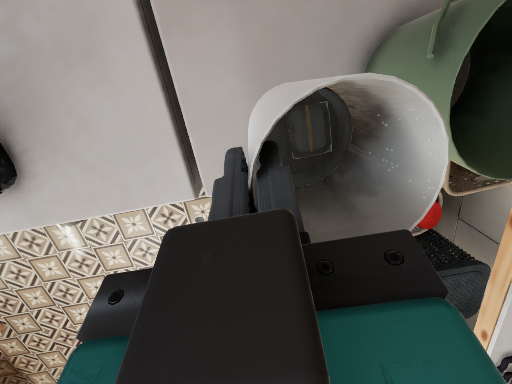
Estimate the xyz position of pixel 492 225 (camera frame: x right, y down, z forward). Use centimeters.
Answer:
(98.9, 14.0, 104.5)

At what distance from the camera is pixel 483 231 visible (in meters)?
1.094

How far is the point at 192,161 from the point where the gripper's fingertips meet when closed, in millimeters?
331

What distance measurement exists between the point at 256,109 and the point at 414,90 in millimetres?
121

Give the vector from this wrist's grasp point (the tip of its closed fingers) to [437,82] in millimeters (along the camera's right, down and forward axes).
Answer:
(160, -78, 62)

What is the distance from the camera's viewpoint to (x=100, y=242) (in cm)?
145.8

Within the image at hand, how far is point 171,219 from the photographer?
1422 mm

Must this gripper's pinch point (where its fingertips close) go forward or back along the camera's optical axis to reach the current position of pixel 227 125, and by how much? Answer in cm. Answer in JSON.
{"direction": "forward", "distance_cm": 23.4}

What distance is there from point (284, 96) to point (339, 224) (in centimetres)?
9.4

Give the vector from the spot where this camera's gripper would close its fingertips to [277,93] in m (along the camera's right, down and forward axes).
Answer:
(0.015, -0.047, 0.008)

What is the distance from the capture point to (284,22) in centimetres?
33.9

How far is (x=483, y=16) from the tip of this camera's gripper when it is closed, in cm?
21.0

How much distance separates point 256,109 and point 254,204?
0.356 ft

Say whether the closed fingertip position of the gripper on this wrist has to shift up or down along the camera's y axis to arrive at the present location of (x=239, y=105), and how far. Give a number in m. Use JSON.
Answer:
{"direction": "up", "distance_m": 0.113}

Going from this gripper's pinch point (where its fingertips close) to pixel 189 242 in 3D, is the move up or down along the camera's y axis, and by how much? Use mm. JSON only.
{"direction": "down", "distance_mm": 29}

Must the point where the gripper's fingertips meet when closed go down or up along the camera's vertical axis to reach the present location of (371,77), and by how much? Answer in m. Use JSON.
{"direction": "up", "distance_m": 0.029}

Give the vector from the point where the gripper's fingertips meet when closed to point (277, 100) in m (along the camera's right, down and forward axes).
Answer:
(0.012, -0.033, -0.018)

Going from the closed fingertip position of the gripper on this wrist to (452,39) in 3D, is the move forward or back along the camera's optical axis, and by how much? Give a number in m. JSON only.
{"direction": "forward", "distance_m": 0.053}

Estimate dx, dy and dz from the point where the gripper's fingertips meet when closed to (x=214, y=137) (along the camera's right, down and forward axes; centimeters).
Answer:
(-6.6, -6.9, 24.1)

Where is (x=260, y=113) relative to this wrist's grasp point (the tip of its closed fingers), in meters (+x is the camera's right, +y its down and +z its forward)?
(0.003, -0.033, 0.007)
